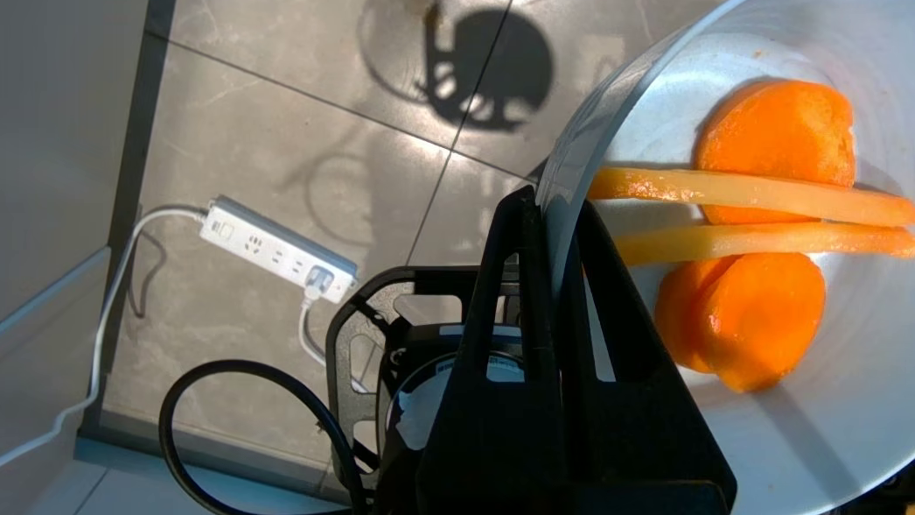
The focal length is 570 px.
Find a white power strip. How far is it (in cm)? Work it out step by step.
Position in the image: (240, 231)
Edges: (268, 271), (290, 230)
Size in the image = √((290 - 268)² + (271 - 230)²) = 47 px
Real size ≈ 6.4 cm
Distance = focal length × real size / size in the image = 570 × 6.4 / 47 = 77.6 cm
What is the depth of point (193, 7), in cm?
67.8
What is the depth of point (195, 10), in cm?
67.9
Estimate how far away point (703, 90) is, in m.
0.201
